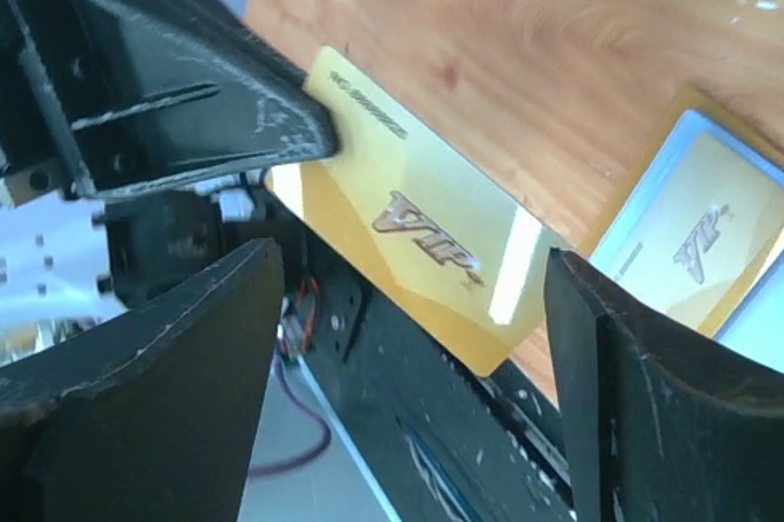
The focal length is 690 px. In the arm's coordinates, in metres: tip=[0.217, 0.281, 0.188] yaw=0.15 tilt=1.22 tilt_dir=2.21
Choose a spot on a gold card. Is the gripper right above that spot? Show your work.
Gold card: pixel (400, 203)
Where the gripper would land: (517, 255)
Gap right in the image: about -0.024 m
Gap up in the image: about 0.013 m
Image right, in the arm's axes = (cos(yaw), sin(yaw)) = (cos(0.15), sin(0.15)) = (0.989, 0.149)
Image up, in the arm's axes = (-sin(yaw), cos(yaw)) = (-0.149, 0.989)
Move = gap right * image right + gap up * image up = -0.024 * (0.989, 0.149) + 0.013 * (-0.149, 0.989) = (-0.026, 0.009) m
Target = tip + move = (0.217, 0.281) + (-0.026, 0.009) = (0.191, 0.290) m
Length of the move = sqrt((-0.026)^2 + 0.009^2) = 0.028 m
Lined up (within 0.02 m)? 0.028 >= 0.02, so no
